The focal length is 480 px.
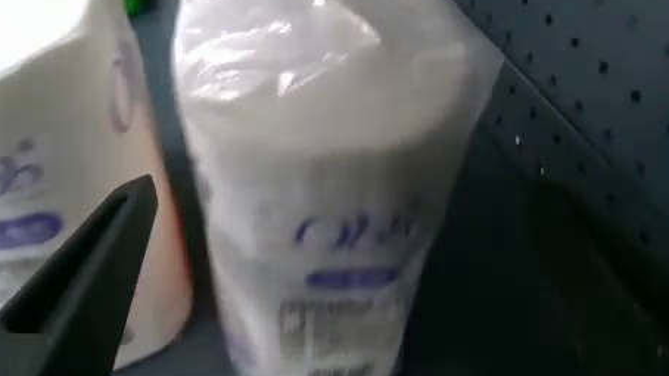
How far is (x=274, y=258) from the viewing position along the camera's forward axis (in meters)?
0.12

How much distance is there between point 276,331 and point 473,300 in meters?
0.14

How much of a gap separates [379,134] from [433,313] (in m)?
0.17

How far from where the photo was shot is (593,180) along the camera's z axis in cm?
27.8

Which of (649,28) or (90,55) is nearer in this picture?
(90,55)

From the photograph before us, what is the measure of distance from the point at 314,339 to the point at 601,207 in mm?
191

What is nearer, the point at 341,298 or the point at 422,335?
the point at 341,298

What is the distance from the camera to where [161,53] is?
400mm

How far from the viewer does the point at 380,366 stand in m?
0.20

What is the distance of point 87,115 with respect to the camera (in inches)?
4.91

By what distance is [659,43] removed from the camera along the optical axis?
0.817ft

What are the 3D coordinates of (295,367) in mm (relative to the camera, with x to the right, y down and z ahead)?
(-15, 66, 177)

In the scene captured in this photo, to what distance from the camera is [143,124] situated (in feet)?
0.53

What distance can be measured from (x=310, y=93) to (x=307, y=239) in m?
0.04

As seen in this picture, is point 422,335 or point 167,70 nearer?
point 422,335

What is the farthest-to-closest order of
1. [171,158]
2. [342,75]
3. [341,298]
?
1. [171,158]
2. [341,298]
3. [342,75]

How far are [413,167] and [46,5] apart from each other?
0.10 m

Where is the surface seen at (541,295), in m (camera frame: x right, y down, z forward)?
(0.110, 0.058, 0.268)

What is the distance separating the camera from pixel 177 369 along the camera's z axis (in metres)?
0.21

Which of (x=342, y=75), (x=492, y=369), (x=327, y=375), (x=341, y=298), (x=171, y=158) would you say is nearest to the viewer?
(x=342, y=75)

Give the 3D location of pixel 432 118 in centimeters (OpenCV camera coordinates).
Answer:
(2.0, -1.4, 10.5)

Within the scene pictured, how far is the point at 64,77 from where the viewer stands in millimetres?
114

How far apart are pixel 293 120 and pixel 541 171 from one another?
0.822 feet
